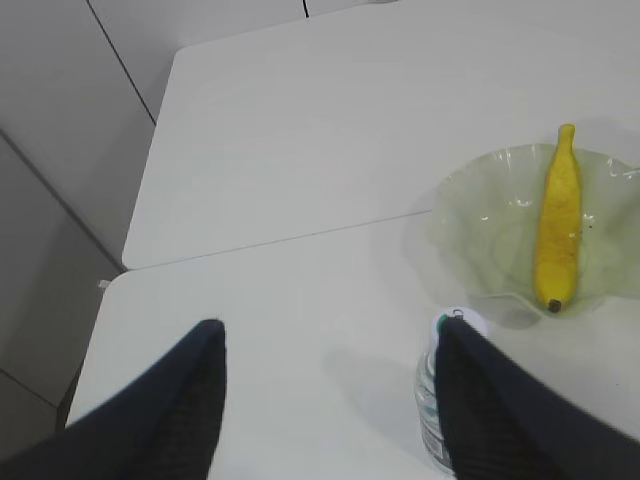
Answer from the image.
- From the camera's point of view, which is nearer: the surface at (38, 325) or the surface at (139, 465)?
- The surface at (139, 465)
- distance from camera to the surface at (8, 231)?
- Approximately 1133 mm
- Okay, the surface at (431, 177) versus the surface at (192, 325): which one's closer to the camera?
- The surface at (192, 325)
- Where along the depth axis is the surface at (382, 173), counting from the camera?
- Approximately 643 mm
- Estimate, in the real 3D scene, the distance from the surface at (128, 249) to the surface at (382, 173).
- Approximately 346 mm
